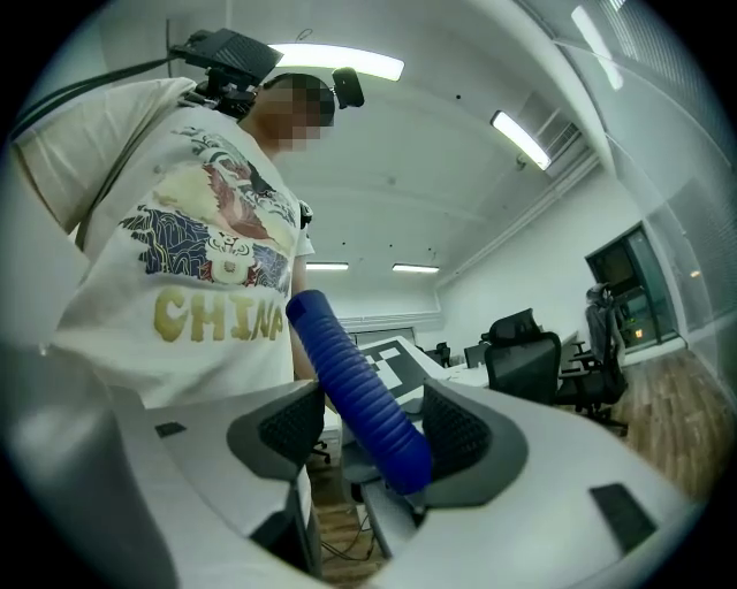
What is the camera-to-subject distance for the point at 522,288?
3086mm

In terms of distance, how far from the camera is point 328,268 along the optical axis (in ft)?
12.557

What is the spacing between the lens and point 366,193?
113.10 inches

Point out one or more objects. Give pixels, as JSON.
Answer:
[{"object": "blue ribbed grip", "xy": [356, 392]}]

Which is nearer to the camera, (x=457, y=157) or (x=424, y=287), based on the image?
(x=457, y=157)

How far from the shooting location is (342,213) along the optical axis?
126.79 inches

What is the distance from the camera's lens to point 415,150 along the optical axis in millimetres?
2195

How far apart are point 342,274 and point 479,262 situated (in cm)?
392.6

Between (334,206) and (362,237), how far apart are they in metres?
1.064

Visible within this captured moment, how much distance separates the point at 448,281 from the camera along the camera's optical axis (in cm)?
527.5

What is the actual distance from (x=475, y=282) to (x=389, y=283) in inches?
99.83

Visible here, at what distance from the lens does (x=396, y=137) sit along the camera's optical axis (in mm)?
2008

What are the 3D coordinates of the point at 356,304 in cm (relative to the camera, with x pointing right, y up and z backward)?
(-42.9, -33.1, -502.8)

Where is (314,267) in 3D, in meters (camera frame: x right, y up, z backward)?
(-1.256, 0.574, -3.741)

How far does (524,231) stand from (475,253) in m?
1.385

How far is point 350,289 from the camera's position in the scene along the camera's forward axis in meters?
5.111

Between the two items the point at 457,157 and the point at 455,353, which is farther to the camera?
the point at 455,353

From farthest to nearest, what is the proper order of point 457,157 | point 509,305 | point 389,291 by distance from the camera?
point 389,291 → point 509,305 → point 457,157
